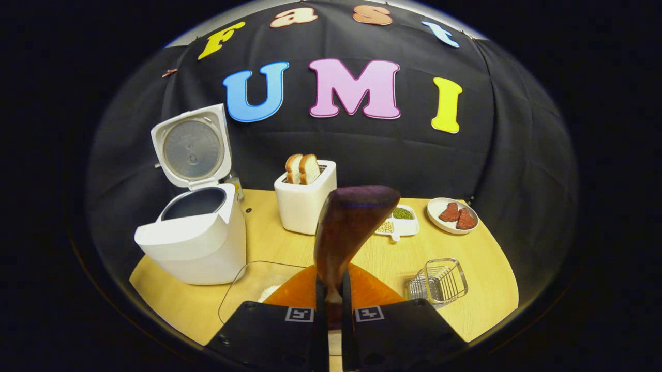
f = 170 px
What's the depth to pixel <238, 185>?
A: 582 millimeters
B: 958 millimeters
A
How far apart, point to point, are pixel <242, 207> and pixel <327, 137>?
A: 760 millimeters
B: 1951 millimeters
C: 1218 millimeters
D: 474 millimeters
D
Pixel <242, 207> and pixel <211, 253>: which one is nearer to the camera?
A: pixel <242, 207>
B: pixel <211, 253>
B
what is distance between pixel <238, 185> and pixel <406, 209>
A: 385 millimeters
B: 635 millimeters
B
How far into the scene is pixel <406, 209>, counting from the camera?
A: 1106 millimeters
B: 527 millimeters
B
